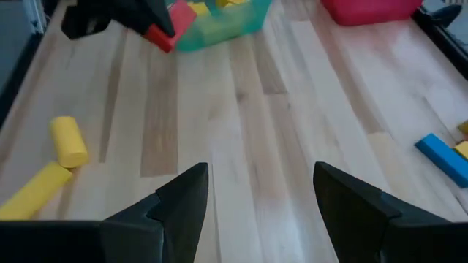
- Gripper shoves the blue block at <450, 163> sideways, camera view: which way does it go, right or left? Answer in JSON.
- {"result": "right"}
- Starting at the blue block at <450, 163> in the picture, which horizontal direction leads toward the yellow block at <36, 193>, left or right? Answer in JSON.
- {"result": "left"}
